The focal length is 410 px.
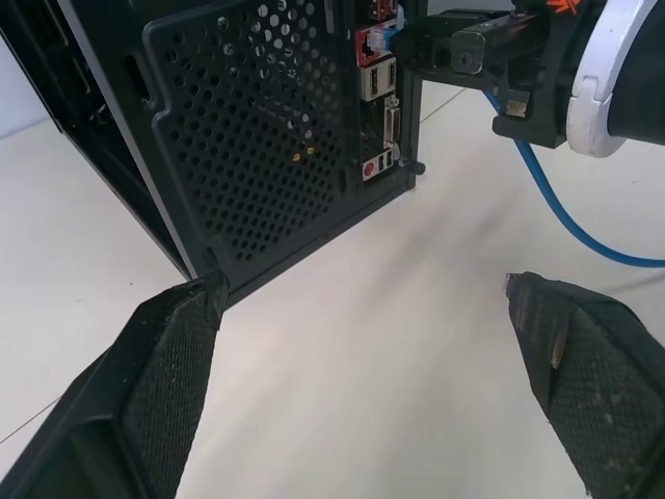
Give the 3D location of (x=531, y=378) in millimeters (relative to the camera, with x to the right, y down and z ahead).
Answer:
(43, 28, 89)

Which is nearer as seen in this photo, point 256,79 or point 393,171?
point 256,79

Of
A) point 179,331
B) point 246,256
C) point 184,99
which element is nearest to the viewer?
point 179,331

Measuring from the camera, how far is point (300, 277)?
26.7 cm

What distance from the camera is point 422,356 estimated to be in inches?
8.60

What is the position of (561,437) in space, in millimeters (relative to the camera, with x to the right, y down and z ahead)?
(43, 35, 77)

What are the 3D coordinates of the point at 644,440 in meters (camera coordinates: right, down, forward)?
(0.045, 0.027, 0.059)

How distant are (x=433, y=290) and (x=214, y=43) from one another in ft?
0.577

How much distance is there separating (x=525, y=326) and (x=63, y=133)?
0.486 m

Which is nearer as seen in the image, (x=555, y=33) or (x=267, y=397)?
(x=555, y=33)

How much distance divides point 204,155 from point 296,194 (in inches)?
2.71

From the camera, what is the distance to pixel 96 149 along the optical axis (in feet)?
1.278

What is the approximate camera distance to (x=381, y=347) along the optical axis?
225mm

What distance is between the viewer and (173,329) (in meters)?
0.072

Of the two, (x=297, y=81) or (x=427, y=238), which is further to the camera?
(x=427, y=238)

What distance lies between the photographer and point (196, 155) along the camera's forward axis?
0.615 ft

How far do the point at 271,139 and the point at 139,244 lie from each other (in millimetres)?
148

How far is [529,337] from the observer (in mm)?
90

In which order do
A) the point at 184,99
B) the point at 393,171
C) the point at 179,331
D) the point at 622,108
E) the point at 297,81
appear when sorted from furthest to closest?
the point at 393,171
the point at 297,81
the point at 184,99
the point at 622,108
the point at 179,331

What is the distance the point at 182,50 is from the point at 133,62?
1.9 cm

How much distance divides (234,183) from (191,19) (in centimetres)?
7.6

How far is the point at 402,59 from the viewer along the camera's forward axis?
0.206 metres

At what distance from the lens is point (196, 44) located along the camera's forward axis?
164 mm
